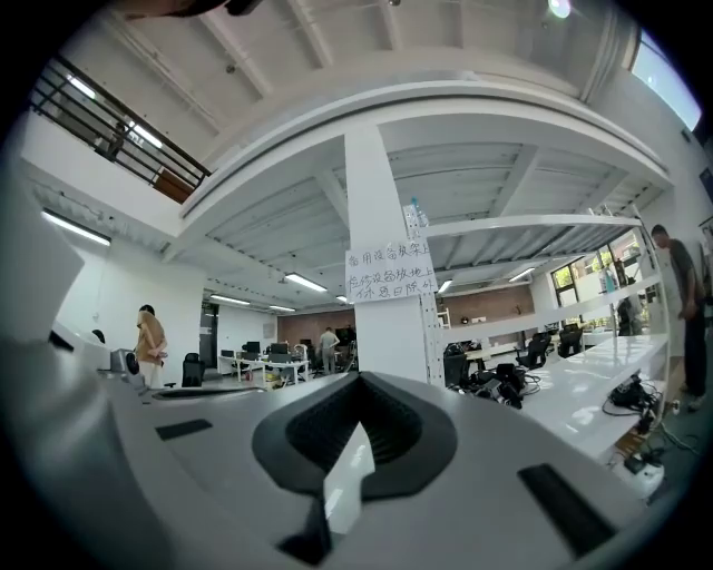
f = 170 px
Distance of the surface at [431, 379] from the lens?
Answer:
Approx. 17.1 inches
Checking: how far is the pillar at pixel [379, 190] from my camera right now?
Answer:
Approx. 24.6 inches
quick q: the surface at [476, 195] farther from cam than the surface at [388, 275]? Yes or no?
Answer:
Yes
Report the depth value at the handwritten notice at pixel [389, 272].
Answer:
Approx. 20.9 inches
